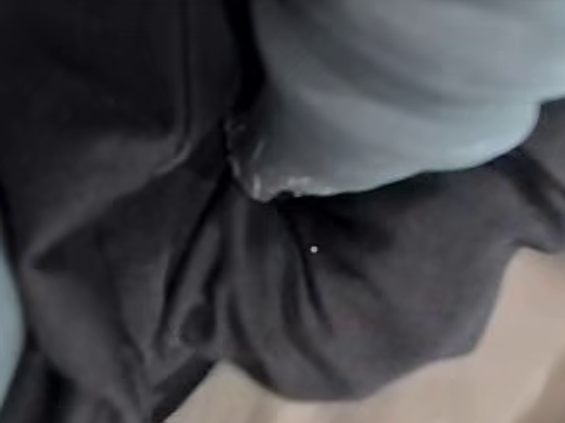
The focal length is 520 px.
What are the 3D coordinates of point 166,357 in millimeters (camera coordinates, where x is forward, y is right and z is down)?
(118, -26, 32)

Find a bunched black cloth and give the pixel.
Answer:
[360, 269]

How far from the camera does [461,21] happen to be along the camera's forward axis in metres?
0.08

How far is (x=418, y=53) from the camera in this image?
0.09m

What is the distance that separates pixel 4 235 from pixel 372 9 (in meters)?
0.09

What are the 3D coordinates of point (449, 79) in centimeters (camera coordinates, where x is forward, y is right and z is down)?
(8.9, 2.8, -2.3)

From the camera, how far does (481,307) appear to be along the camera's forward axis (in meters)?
0.12

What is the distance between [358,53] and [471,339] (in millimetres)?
71

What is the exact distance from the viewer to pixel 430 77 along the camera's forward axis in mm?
89

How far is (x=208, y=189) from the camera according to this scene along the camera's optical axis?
10.6cm

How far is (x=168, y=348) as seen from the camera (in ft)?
0.38

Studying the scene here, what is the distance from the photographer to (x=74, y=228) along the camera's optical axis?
0.344ft

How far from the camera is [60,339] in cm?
10.9
